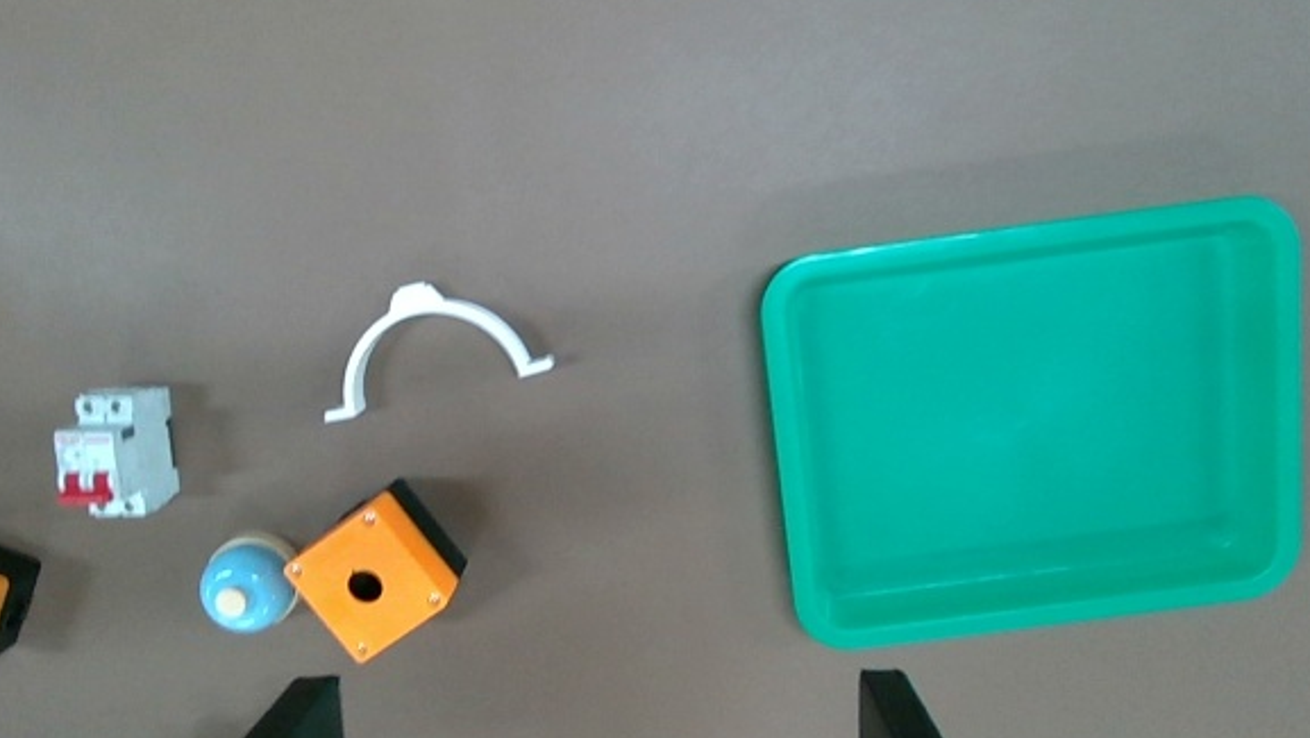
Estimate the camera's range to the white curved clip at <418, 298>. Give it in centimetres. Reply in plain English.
In camera coordinates, the white curved clip at <418, 298> has a depth of 55.4 cm.
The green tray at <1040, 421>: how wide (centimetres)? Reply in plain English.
The width across the green tray at <1040, 421> works out to 33.0 cm.
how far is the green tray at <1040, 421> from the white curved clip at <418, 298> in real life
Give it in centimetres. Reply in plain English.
As the crow flies, the white curved clip at <418, 298> to the green tray at <1040, 421> is 41.3 cm.
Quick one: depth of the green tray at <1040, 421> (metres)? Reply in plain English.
From where the picture was taken, the green tray at <1040, 421> is about 0.581 m away.
